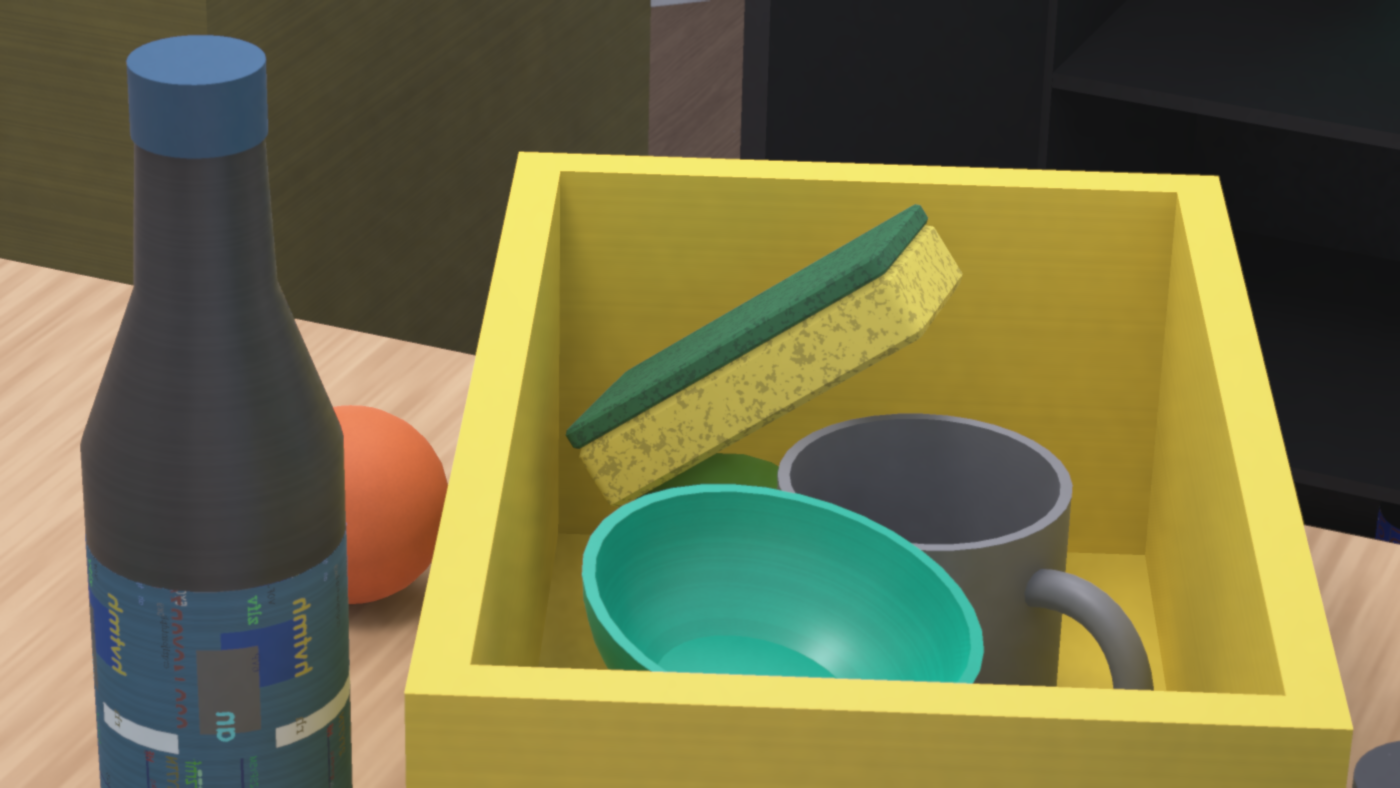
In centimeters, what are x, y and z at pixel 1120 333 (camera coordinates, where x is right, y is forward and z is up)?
(12.1, 102.7, 1.7)

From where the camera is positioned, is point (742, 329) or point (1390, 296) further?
point (1390, 296)

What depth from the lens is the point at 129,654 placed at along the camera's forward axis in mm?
814

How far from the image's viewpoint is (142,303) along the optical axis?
79.1 centimetres

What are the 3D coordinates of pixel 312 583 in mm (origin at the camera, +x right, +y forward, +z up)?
(-88, 813, -43)

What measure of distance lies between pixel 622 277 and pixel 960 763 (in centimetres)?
30.1

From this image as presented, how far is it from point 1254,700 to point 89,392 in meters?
0.503

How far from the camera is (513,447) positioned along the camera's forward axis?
86.9cm

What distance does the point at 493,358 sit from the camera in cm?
90.0

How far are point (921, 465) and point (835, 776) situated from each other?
0.201m

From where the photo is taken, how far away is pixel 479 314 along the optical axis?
87.86 inches

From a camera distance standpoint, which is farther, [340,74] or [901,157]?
[340,74]

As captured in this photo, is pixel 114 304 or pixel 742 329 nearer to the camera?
pixel 742 329

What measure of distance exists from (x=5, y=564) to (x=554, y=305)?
18.3cm

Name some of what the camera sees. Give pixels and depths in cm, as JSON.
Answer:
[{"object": "bottle", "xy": [213, 465], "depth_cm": 78.9}, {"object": "sponge", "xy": [766, 357], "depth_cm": 93.3}]

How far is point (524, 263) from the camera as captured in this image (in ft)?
3.127

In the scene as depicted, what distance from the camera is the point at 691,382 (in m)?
0.940

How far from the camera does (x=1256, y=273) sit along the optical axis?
2.128m
